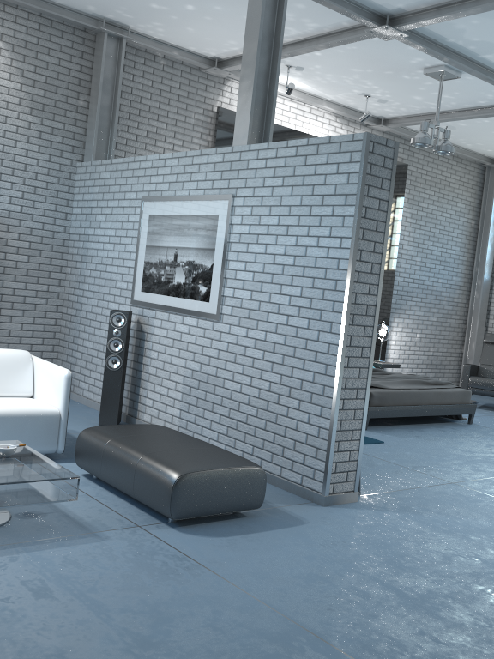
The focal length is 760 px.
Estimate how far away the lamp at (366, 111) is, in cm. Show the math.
Edge pixels: (369, 94), (362, 123)
Actual size ≈ 38.1 cm
Size in the image = √((369 − 362)² + (123 − 94)²) = 30 px
Depth = focal length × actual size / size in the image = 760 × 38.1 / 30 = 965.2 cm
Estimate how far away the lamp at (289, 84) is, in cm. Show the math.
Edge pixels: (290, 65), (290, 95)
Actual size ≈ 35.9 cm
Size in the image = 95 − 65 = 30 px
Depth = focal length × actual size / size in the image = 760 × 35.9 / 30 = 909.5 cm
